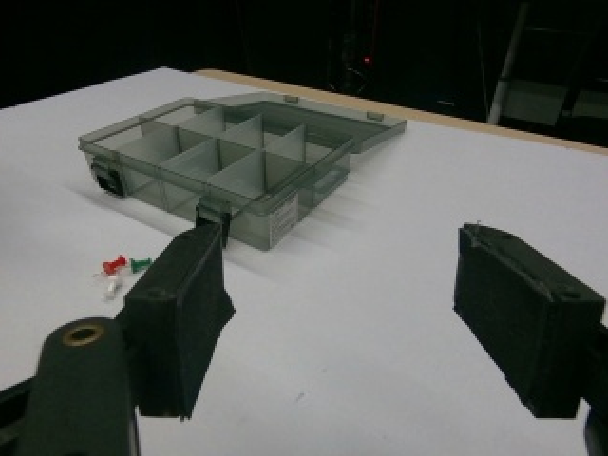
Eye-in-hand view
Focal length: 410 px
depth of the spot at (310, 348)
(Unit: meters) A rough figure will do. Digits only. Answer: 0.22
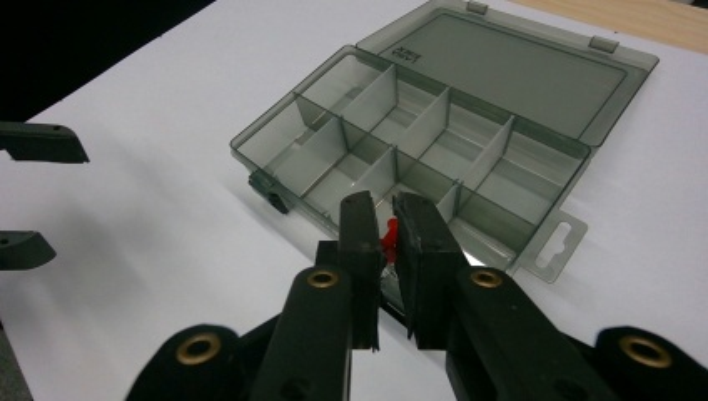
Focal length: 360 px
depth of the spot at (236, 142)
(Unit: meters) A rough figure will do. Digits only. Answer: 0.26
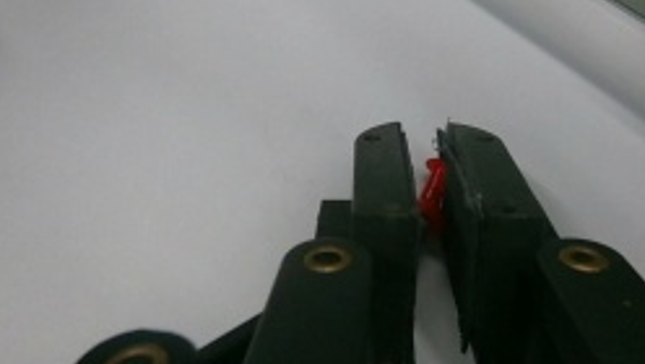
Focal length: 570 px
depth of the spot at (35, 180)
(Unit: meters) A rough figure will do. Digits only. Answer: 0.13
